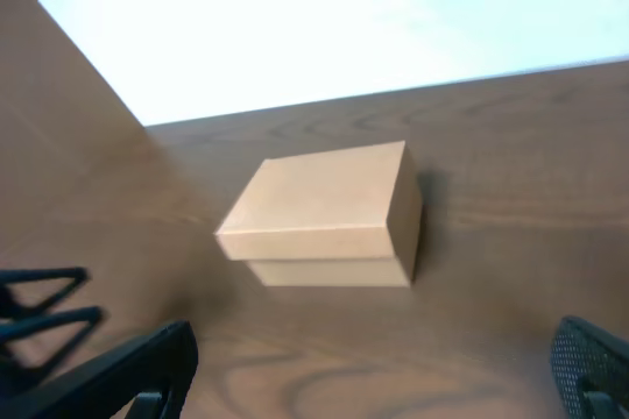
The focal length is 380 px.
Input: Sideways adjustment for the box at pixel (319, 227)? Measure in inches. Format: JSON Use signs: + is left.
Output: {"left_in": 1.9}
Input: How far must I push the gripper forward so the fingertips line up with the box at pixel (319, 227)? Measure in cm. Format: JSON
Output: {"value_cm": 25.1}
